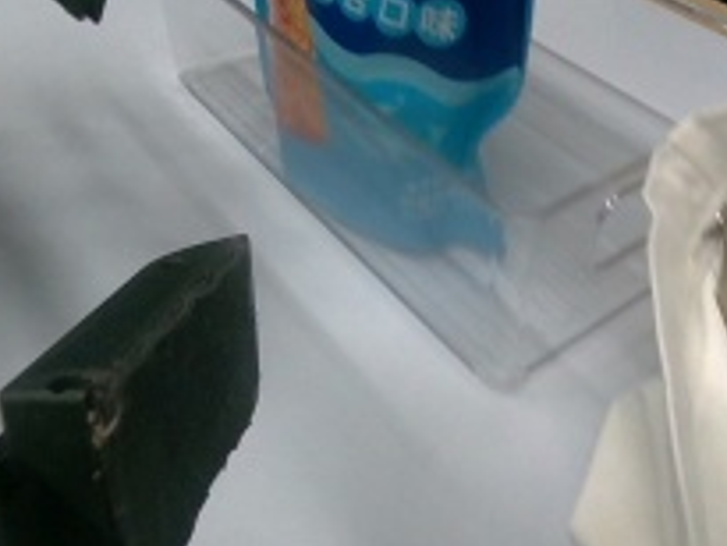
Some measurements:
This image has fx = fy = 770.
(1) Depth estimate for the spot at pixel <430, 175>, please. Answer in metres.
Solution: 0.23
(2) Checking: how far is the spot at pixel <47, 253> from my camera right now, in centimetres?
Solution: 32
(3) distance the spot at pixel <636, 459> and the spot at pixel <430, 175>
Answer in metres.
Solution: 0.10
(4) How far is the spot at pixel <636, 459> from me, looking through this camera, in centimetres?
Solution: 21
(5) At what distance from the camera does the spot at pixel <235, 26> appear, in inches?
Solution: 12
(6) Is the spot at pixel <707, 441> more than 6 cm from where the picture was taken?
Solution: Yes
